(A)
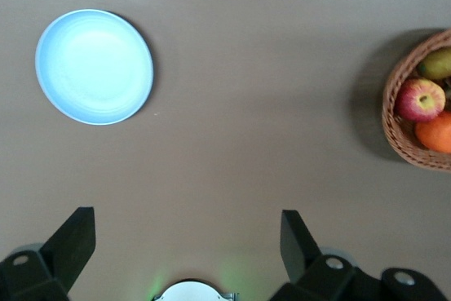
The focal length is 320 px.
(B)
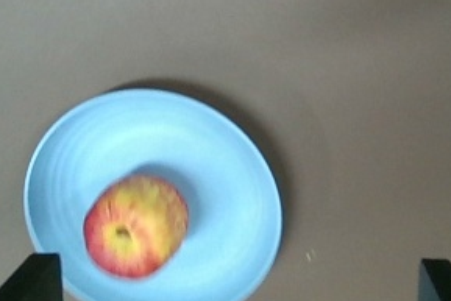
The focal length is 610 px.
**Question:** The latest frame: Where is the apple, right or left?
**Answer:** Left.

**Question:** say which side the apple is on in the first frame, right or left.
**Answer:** Right.

